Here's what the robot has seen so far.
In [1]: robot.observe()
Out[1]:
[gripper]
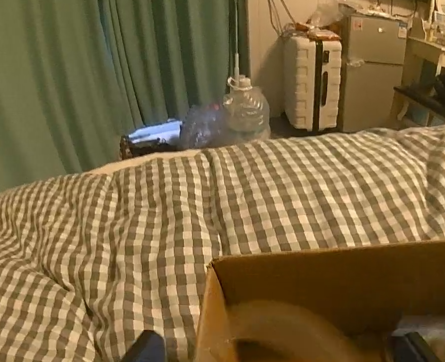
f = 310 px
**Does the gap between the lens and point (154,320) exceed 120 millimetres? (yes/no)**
yes

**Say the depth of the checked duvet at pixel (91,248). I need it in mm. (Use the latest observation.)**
Depth: 335 millimetres.

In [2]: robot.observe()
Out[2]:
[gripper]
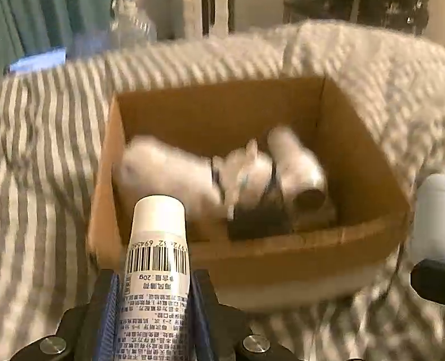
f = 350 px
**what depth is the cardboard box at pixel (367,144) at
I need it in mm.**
271 millimetres, roughly.

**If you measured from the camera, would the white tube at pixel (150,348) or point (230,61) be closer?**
The white tube at pixel (150,348) is in front.

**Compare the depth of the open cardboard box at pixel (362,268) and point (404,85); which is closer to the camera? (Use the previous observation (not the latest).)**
The open cardboard box at pixel (362,268), by the look of it.

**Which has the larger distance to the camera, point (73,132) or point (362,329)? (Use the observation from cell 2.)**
The farther one is point (73,132).

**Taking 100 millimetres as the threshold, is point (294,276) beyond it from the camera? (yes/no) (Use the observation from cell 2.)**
yes

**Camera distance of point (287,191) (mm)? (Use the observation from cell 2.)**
Estimated at 295 millimetres.

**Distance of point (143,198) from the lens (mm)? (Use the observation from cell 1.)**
Estimated at 392 millimetres.

